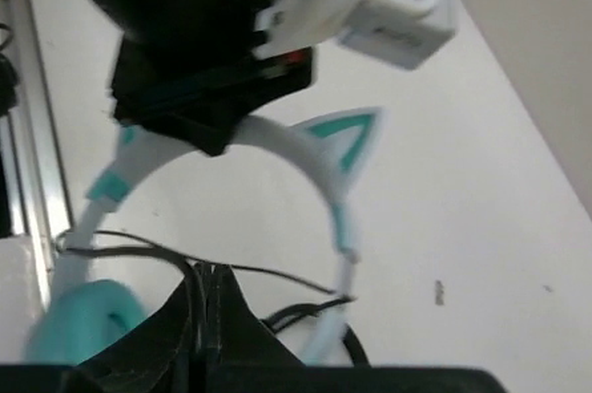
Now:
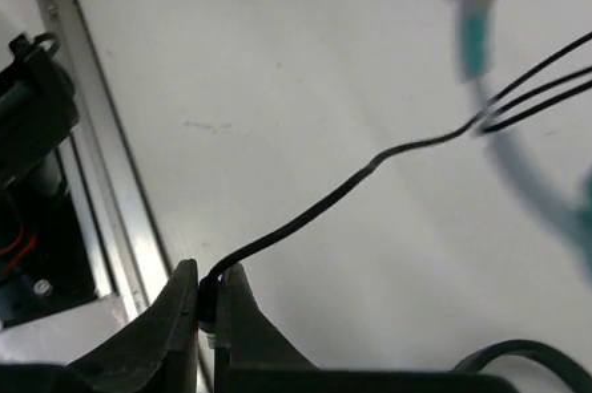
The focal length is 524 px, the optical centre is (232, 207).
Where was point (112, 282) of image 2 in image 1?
[25, 225]
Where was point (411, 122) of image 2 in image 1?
hidden
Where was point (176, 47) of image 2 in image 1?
[105, 46]
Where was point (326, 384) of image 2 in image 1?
on the gripper
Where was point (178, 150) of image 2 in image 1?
[93, 132]
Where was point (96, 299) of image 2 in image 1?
[11, 235]
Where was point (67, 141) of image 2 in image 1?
[4, 114]
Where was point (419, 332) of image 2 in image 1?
[249, 292]
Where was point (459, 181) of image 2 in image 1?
[303, 189]
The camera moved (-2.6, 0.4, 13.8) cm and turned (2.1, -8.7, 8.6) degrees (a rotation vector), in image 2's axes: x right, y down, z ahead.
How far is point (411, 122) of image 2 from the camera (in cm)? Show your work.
Same point in image 1: hidden, so can't triangulate
Depth by eye ≈ 48.1 cm
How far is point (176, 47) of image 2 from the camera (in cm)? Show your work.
Same point in image 1: (105, 46)
Lens distortion: small
Without the rotation = (105, 46) rotated by (-2.1, 8.7, -8.6) degrees = (167, 85)
Parallax in y = 85 − 47 = 38 px
Pixels from centre = 85 − 207 = -122 px
Depth = (focal length × move down − pixels from centre × move ahead) / parallax = (524 × 0.4 − (-122) × 13.8) / 38 = (209.6 − (-1683.6)) / 38 = 1893.2 / 38 = 49.8 cm
